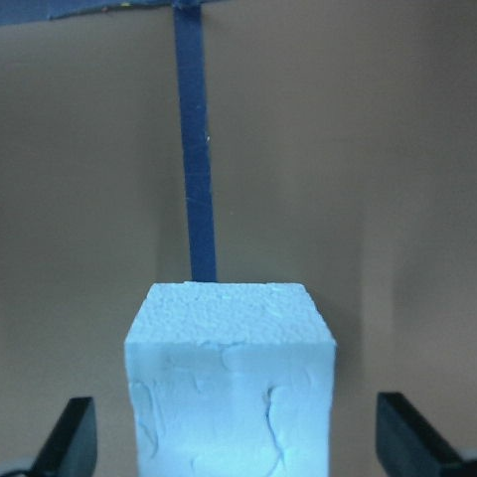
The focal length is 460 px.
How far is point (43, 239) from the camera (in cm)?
18.3
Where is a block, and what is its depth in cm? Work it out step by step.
Pixel: (231, 360)
Edges: (128, 379), (332, 379)
Size in pixels = 332 - 128 = 204 px
Actual size ≈ 5.5 cm
Distance from the camera = focal length * actual size / size in pixels = 460 * 5.5 / 204 = 12.4 cm
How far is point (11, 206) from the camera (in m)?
0.181
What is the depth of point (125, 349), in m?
0.127
